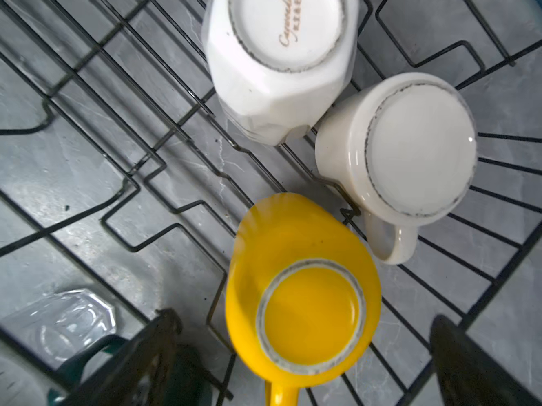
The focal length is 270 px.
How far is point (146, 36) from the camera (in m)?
0.226
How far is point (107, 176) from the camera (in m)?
0.225
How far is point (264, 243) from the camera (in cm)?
12.9
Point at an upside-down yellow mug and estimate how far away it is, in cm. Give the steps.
Pixel: (292, 233)
Opposite edges: (228, 333), (372, 259)
Apparent size = sqrt((372 - 228)^2 + (333 - 259)^2) = 162 px
True size: about 7.6 cm
Distance from the camera = focal length * true size / apparent size = 270 * 7.6 / 162 = 12.7 cm
